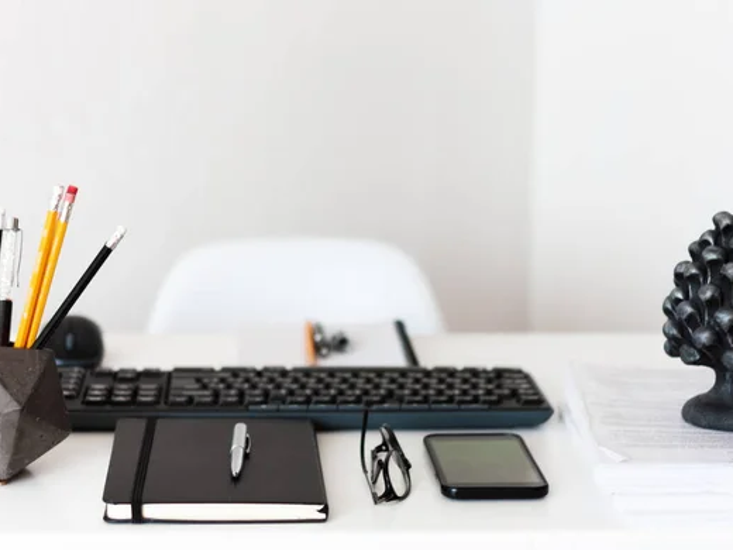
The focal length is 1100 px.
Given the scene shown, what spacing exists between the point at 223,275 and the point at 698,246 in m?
0.92

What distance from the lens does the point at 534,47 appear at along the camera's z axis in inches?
97.3

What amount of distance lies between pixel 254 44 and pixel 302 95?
15 centimetres

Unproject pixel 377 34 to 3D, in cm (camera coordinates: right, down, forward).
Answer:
(2, -52, 238)

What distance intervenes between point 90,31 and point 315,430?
1.53 meters

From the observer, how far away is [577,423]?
1.02 m

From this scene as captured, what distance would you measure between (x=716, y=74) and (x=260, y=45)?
3.23 ft

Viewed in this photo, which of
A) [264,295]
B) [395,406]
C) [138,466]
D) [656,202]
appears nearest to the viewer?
[138,466]

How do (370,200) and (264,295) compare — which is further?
(370,200)

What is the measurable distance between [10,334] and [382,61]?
1597 millimetres

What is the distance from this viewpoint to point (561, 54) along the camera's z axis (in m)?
2.39

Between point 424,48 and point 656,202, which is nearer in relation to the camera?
point 656,202

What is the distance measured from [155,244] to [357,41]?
0.62 m

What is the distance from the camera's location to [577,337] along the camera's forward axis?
1.48m

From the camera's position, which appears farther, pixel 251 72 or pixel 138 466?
pixel 251 72

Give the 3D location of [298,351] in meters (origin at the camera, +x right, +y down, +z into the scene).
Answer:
(-0.08, 0.10, 1.37)

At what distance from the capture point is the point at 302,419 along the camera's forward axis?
1034mm

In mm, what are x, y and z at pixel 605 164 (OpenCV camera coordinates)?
(483, -224, 2236)

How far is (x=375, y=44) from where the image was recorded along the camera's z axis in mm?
2381

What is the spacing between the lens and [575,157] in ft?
7.69

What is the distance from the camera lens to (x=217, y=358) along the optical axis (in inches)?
52.8

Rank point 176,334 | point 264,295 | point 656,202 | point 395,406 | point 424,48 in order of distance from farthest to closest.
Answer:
point 424,48, point 656,202, point 264,295, point 176,334, point 395,406

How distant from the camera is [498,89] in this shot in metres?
2.47
